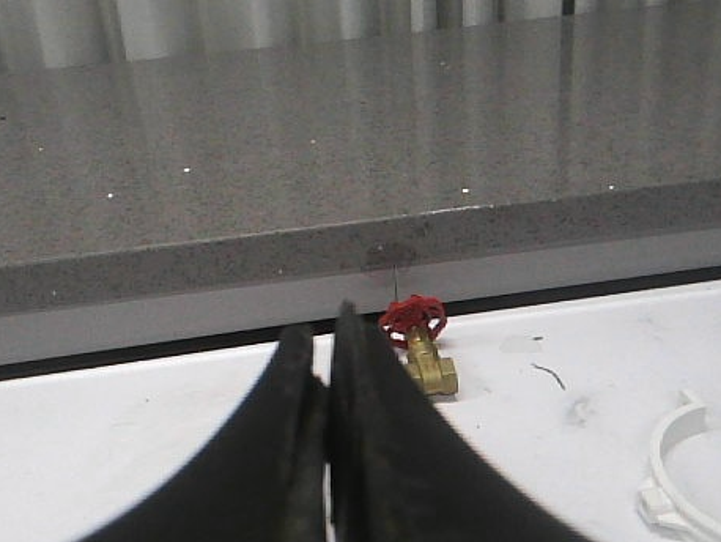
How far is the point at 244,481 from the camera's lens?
7.6cm

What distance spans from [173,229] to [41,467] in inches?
7.45

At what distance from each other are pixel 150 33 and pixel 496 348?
740mm

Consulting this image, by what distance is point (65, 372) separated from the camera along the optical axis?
60.2 centimetres

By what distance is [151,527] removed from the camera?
0.07 m

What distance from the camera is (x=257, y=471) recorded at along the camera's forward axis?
3.08 inches

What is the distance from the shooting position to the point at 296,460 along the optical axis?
0.277ft

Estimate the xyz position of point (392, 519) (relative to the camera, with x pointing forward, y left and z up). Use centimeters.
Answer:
(7.2, -0.3, -2.2)

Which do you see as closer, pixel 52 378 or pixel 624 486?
pixel 624 486

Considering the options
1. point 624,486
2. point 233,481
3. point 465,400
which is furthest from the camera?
point 465,400

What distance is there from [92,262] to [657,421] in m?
0.40

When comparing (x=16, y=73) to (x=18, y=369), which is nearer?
(x=18, y=369)

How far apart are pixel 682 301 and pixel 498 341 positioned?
6.24 inches

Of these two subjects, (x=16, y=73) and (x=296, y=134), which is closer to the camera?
(x=296, y=134)

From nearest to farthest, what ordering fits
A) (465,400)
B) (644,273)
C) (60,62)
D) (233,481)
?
(233,481)
(465,400)
(644,273)
(60,62)

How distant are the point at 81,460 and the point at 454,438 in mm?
481

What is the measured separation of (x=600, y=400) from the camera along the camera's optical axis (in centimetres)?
53.5

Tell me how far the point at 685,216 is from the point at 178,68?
0.71 meters

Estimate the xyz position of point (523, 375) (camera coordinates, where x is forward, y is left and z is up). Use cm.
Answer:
(56.4, -11.6, -7.4)

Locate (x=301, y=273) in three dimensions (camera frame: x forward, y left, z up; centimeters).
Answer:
(59.9, 4.6, -0.2)

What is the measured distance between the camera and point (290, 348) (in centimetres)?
11.2

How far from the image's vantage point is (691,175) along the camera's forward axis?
61.5 centimetres

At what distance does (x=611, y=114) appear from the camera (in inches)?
29.78
